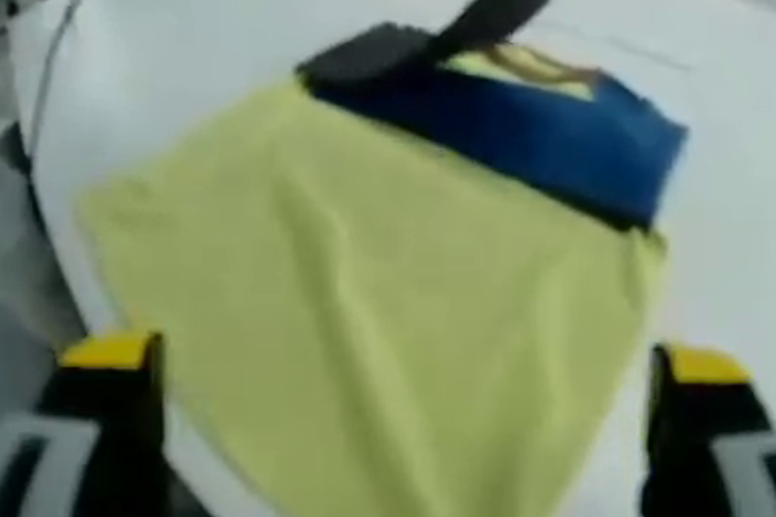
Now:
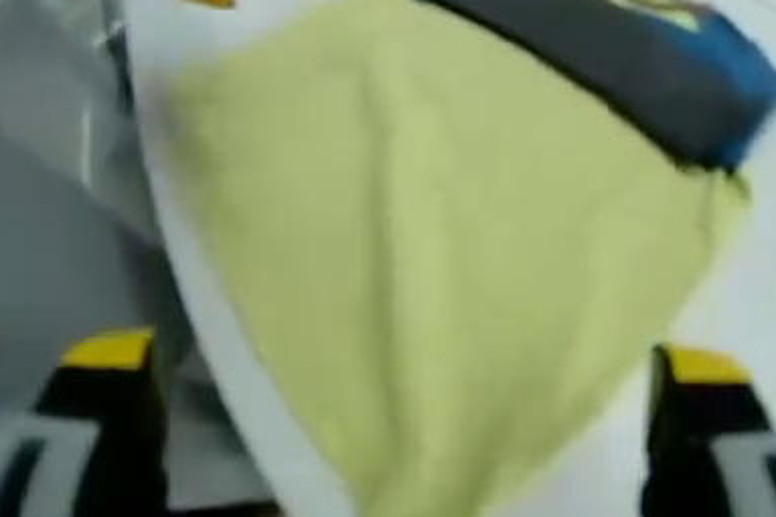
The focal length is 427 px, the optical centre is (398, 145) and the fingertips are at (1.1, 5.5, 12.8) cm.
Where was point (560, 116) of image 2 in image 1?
[475, 204]
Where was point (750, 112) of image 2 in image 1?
[654, 168]
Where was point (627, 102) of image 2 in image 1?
[535, 177]
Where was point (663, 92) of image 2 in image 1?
[568, 163]
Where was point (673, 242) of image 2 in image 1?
[604, 306]
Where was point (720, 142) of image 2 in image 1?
[631, 202]
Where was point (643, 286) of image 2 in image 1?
[586, 352]
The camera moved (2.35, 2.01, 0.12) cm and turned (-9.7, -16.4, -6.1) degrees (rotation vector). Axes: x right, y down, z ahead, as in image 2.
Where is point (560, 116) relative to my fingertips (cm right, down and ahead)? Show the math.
Match in image 1: (475, 204)
Lens distortion: too large to triangulate
Depth by eye: about 24.1 cm
Right of the camera: about 9.6 cm
Down from the camera: about -1.7 cm
Offset = (right, down, depth) - fingertips = (9.6, -1.7, 24.1) - (1.1, 5.5, 12.8) = (8.5, -7.2, 11.3) cm
Is that point where the fingertips would close? no
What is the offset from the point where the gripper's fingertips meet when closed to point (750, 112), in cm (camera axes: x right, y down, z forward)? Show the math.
Match in image 1: (654, 168)
Lens distortion: too large to triangulate
Depth by eye: about 20.8 cm
Right of the camera: about 23.0 cm
Down from the camera: about -2.2 cm
Offset = (right, down, depth) - fingertips = (23.0, -2.2, 20.8) - (1.1, 5.5, 12.8) = (21.9, -7.7, 8.0) cm
Is that point where the fingertips would close? no
